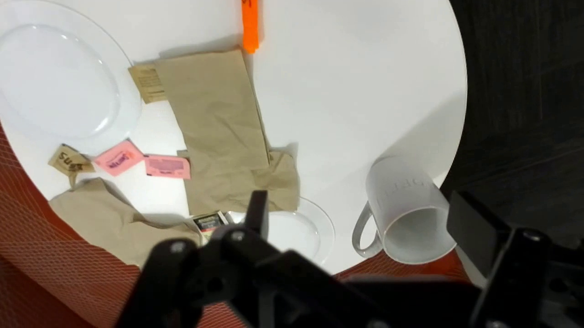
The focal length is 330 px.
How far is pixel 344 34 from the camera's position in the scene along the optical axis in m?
0.373

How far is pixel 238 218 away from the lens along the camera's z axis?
1.654 feet

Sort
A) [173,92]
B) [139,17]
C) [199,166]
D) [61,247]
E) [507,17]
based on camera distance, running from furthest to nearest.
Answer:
[507,17]
[61,247]
[199,166]
[173,92]
[139,17]

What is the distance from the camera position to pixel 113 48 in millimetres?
377

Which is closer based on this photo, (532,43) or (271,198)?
(271,198)

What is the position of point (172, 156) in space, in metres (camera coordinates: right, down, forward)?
(-0.165, -0.011, 0.452)

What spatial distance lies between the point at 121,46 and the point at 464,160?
1290 millimetres

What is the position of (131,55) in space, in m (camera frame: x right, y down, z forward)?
(-0.186, -0.126, 0.382)

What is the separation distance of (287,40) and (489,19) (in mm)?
963

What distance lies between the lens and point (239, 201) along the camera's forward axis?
0.483 metres

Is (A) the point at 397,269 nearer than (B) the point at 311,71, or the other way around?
(B) the point at 311,71

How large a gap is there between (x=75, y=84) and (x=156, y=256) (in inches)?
15.10

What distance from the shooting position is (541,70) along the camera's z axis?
3.738 feet

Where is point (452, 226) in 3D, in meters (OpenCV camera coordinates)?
(0.074, 0.029, 0.156)

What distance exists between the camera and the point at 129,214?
50.1 cm

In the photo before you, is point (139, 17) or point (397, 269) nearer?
point (139, 17)

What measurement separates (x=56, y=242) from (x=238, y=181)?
27.55 inches

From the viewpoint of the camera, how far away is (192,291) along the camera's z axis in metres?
0.109

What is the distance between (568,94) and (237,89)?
51.49 inches

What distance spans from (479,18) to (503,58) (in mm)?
176

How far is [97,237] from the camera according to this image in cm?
52.2

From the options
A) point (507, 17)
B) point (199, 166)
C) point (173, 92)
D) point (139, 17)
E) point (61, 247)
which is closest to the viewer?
point (139, 17)

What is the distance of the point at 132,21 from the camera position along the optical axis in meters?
0.364
